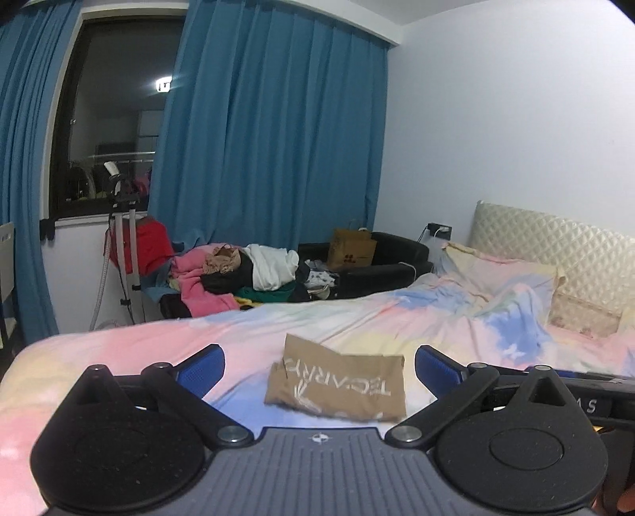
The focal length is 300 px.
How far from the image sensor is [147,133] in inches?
60.81

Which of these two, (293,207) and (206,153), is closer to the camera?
(206,153)

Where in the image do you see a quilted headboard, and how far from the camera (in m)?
(556, 254), 1.116 m

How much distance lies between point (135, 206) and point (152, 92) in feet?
3.013

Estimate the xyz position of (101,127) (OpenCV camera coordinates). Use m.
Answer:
(-1.429, -0.946, 1.382)

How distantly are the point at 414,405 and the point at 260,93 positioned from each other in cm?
186.2

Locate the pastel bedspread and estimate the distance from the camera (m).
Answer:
(118,349), 0.599 m

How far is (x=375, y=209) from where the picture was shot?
91.52 inches

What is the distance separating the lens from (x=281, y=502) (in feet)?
0.141

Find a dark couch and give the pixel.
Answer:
[380, 258]

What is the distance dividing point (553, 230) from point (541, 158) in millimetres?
377

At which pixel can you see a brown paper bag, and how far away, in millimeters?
(351, 249), 2011 millimeters

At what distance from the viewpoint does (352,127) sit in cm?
203.8

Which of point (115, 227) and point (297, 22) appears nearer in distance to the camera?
point (115, 227)

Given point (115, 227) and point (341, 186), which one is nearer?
point (115, 227)

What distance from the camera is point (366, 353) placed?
0.765 metres

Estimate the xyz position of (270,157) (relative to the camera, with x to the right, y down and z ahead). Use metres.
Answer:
(-0.327, -0.757, 1.856)

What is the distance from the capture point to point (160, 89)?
148.1 cm

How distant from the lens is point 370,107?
6.670 ft

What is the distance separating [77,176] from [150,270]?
94.3 centimetres

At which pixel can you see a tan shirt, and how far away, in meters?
(337, 387), 0.601 meters

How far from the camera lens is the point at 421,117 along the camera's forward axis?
1803 millimetres
